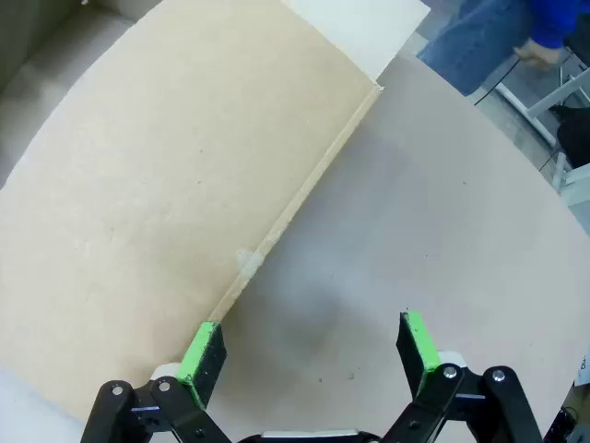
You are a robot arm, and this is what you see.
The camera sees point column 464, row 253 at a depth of 0.284 m.
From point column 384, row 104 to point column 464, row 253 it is 0.159 m.
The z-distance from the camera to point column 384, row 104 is 0.297 m.
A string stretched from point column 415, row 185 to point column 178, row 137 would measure 0.219 m.
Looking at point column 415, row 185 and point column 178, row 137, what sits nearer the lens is point column 178, row 137.
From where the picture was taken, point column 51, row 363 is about 0.115 m away.
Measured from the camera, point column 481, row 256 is 0.286 m away.
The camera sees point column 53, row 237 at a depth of 0.117 m.
